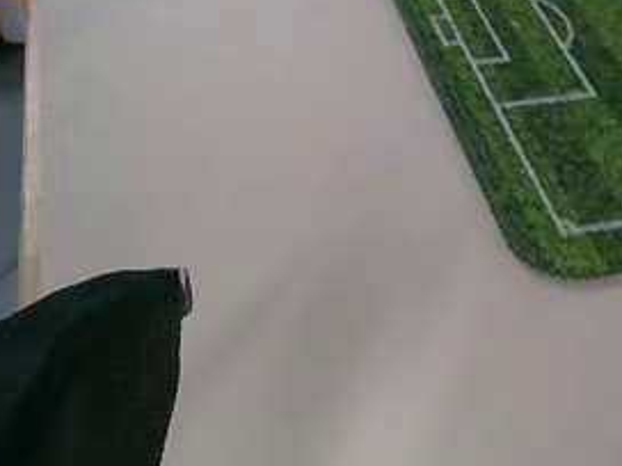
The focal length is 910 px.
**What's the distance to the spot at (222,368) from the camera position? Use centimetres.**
18 cm

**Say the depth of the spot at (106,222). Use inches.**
8 in

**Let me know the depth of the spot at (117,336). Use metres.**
0.09 m

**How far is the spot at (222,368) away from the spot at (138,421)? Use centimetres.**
9 cm

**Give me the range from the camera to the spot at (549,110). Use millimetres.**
236 mm

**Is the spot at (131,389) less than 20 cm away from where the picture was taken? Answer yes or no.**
yes

